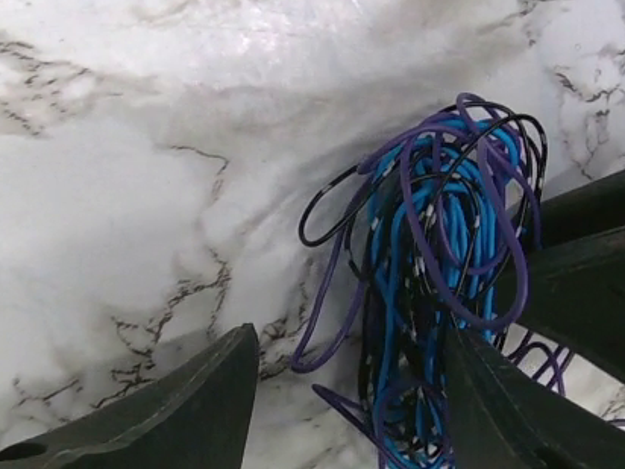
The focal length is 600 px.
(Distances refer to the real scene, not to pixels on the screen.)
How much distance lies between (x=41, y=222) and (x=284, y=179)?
0.058 metres

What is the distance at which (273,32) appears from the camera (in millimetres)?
156

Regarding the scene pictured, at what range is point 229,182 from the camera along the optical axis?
0.155m

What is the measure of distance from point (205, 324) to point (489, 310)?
0.244ft

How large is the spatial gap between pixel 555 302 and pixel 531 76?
0.081 meters

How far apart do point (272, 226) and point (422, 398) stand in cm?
6.3

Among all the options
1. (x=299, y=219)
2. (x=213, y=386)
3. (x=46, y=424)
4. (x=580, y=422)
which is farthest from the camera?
(x=299, y=219)

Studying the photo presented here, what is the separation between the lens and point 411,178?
0.481ft

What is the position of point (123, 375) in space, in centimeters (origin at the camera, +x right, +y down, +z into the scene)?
(-4.6, 3.5, 15.0)

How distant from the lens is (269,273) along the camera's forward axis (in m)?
0.162

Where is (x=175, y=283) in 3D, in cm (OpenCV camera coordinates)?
(-3.4, 1.2, 15.2)

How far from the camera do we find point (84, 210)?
0.143 meters

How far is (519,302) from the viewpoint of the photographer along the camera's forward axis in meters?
0.146

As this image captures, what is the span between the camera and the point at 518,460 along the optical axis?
0.066 m

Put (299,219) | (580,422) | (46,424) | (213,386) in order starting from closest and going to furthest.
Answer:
(580,422) < (213,386) < (46,424) < (299,219)

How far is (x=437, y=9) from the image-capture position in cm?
17.5

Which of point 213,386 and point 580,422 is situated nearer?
point 580,422

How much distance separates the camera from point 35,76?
0.137 metres

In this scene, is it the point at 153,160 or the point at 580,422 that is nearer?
the point at 580,422

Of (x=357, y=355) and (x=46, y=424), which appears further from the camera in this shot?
(x=357, y=355)

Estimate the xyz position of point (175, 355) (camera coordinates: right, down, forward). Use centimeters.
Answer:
(-3.5, 3.1, 15.4)

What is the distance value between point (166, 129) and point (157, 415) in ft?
0.259
